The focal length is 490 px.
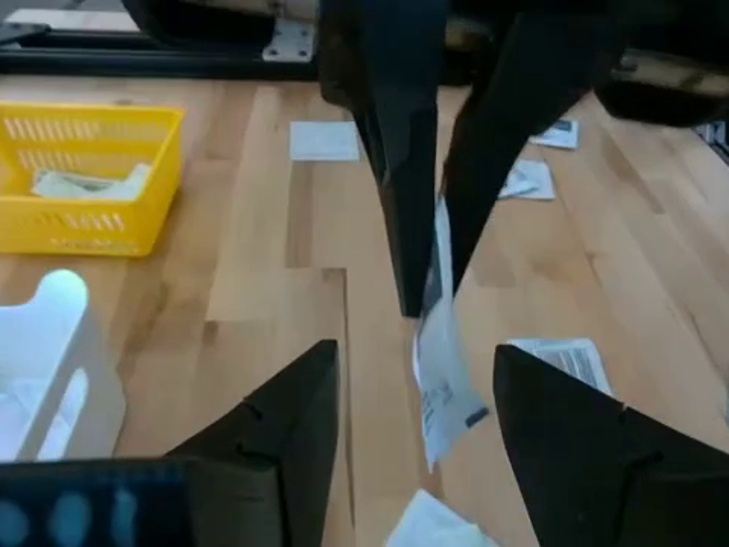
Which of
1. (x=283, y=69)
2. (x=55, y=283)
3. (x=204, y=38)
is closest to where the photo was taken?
(x=204, y=38)

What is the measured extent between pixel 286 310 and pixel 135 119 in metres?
0.19

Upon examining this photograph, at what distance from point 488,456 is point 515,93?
191mm

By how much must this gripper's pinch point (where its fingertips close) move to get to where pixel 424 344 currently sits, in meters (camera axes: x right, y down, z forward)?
(0.001, -0.004, 0.003)

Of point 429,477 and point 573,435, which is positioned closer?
point 573,435

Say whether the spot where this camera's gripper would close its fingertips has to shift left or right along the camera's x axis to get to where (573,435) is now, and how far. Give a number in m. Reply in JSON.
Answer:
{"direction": "right", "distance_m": 0.017}

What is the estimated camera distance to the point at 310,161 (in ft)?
1.39

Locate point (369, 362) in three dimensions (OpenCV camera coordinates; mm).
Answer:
(3, 52, 286)

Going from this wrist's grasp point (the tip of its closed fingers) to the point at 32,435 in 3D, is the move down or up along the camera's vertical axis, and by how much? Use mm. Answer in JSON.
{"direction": "down", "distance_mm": 35}

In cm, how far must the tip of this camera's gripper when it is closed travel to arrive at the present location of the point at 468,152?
5.2

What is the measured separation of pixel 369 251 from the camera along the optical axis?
349 mm

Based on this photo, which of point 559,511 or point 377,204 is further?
point 377,204

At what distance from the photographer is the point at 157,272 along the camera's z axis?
327 millimetres

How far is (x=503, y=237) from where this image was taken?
14.37 inches

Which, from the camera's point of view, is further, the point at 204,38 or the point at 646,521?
the point at 204,38

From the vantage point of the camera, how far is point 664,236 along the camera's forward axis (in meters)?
0.37

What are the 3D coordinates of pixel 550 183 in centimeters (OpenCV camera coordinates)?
(15.8, -7.7, 41.4)

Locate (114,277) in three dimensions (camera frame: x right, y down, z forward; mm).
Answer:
(-163, 3, 324)

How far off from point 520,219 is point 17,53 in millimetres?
521

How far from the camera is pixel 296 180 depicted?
40.5 cm

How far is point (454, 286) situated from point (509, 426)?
0.04m

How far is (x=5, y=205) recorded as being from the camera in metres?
0.29

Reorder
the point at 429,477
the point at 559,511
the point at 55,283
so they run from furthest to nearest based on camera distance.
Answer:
1. the point at 429,477
2. the point at 55,283
3. the point at 559,511

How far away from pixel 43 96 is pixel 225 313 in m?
0.34

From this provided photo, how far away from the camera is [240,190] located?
0.39 metres

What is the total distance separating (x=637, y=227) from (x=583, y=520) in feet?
1.21

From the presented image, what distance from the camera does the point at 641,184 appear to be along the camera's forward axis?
422mm
